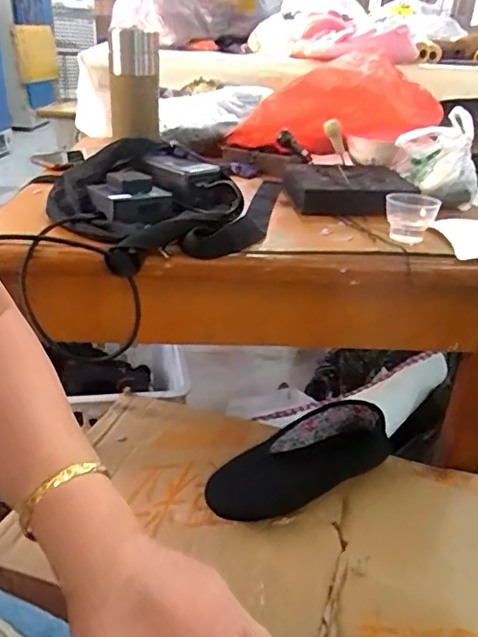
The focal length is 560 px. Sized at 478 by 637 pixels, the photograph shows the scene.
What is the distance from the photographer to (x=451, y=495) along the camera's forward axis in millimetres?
662

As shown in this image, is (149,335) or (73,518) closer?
(73,518)

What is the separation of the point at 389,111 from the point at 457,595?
0.61m

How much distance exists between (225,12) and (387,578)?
1285 millimetres

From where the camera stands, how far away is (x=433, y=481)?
678mm

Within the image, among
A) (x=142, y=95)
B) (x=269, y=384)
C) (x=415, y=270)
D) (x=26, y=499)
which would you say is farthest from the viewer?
(x=269, y=384)

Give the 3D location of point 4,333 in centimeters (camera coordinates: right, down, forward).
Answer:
(-16.3, 1.1, 38.6)

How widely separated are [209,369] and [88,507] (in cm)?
112.2

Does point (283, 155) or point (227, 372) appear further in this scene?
point (227, 372)

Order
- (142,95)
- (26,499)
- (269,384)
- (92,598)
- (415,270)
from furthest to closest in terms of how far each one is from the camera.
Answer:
(269,384) → (142,95) → (415,270) → (26,499) → (92,598)

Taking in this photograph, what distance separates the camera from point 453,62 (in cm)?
124.4

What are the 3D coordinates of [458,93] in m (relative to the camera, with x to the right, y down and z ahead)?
(0.466, -0.478, 1.204)

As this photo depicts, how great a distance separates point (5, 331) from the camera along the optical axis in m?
0.39

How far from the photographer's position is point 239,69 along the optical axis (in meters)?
1.20

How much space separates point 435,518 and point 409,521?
3.2 centimetres

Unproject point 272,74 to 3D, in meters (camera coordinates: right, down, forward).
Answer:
(0.065, -0.479, 1.108)

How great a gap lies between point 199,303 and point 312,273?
0.12 meters

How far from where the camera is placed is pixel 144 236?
556 mm

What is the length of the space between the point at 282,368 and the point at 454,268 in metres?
0.83

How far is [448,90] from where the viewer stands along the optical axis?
121.7 cm

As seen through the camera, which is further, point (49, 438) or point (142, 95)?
point (142, 95)

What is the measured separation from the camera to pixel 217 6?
1.30 metres

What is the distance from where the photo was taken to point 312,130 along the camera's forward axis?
2.800ft
